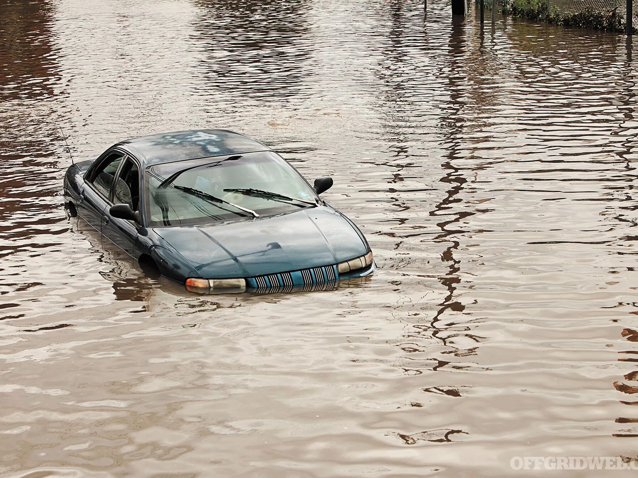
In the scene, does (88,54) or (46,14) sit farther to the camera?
(46,14)

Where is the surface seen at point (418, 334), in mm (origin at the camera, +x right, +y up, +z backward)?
(748, -713, -6625)

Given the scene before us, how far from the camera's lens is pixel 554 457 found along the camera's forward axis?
482 cm

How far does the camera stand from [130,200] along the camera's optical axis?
882cm

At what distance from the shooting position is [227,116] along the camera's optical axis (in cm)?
1724

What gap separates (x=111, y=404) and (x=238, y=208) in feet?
9.64

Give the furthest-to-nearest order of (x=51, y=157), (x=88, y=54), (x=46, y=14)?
(x=46, y=14) > (x=88, y=54) > (x=51, y=157)

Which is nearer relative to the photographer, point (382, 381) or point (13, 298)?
point (382, 381)

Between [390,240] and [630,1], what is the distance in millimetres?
21442

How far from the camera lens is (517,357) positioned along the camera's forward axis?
6177 mm

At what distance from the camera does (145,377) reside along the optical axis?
609 cm

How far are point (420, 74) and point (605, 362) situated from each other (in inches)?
666

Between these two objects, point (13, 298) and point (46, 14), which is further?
point (46, 14)

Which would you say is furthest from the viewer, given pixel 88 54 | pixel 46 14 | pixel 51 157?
pixel 46 14

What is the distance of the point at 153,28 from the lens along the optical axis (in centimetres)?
3838

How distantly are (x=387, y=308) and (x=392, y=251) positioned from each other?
1621 mm

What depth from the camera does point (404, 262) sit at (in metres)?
8.39

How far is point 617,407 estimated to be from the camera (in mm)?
5354

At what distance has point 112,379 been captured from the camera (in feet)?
19.9

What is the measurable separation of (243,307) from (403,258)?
1.94 m

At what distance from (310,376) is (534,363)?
60.8 inches

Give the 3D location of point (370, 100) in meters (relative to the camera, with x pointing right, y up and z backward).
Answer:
(1.07, 2.88, -18.42)

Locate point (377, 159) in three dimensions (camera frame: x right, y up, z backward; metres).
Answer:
(0.86, 1.16, -12.96)
